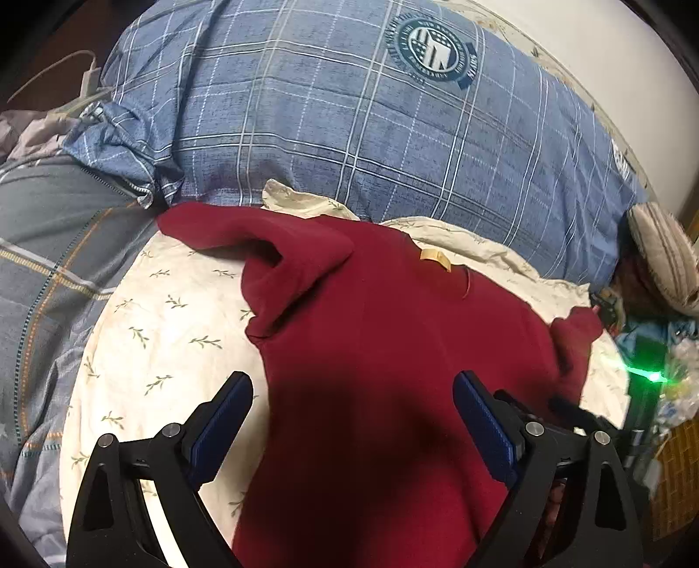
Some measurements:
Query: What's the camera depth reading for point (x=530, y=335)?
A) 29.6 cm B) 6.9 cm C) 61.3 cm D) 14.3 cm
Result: A
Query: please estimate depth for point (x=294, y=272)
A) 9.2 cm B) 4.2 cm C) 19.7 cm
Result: C
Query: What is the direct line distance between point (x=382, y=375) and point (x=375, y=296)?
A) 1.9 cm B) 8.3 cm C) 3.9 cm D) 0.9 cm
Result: B
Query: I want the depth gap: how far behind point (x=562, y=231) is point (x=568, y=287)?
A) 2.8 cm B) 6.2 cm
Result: B
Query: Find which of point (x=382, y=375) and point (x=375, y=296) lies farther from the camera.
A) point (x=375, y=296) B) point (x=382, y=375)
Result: A
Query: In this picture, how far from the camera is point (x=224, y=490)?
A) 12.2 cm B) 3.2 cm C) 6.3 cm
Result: A
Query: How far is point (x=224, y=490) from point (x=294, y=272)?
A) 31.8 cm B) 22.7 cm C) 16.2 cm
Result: C
